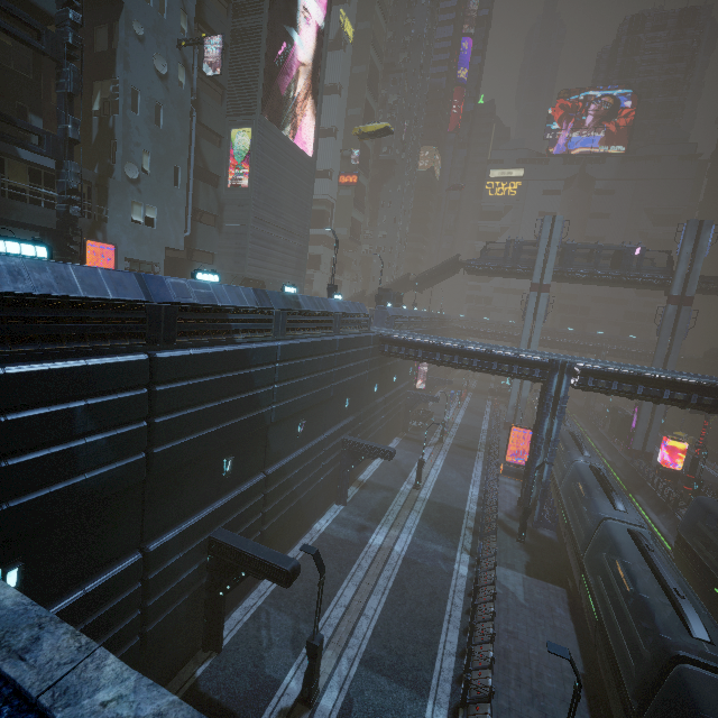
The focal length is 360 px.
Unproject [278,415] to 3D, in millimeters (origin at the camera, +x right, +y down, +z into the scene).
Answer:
(-3659, 2584, 16375)

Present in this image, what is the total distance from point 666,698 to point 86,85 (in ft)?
122

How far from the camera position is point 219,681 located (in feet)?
42.5

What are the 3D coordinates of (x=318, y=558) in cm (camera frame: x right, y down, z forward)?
(-137, 669, 1205)

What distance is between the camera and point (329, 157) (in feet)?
181

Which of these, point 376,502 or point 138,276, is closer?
point 138,276

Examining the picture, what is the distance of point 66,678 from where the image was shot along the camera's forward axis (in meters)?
1.65

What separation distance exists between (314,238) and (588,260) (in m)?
40.8

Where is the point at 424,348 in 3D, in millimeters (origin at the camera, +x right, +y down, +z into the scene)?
(4925, -800, 26938)

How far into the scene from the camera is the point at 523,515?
23.2 m

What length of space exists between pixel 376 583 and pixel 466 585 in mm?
4880

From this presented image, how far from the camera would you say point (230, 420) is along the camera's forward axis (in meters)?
13.5

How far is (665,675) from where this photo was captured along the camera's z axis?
36.2ft

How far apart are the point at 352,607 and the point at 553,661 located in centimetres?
884

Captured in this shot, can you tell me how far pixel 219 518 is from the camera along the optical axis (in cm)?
1368

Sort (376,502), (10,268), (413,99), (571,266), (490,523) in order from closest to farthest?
1. (10,268)
2. (490,523)
3. (376,502)
4. (571,266)
5. (413,99)

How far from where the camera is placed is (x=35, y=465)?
767 centimetres

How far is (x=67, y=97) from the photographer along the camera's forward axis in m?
16.0

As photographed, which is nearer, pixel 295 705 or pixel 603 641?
pixel 295 705

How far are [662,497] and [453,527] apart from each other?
2301 centimetres

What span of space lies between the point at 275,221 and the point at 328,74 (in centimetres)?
3815

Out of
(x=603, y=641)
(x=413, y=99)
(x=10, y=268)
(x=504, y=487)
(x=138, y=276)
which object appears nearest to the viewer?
(x=10, y=268)
